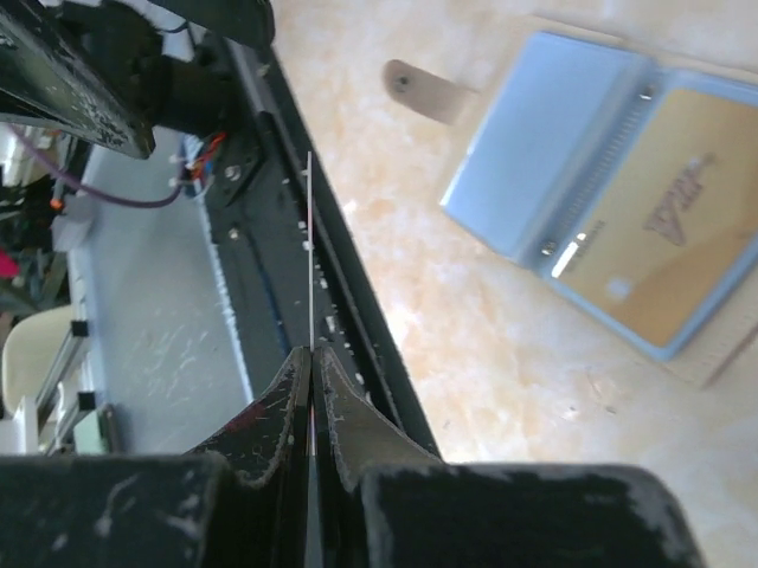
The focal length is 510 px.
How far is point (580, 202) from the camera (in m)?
0.219
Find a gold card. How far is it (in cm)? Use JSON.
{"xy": [723, 156], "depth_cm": 17.8}
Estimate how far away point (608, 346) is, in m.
0.212
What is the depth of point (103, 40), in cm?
38.1
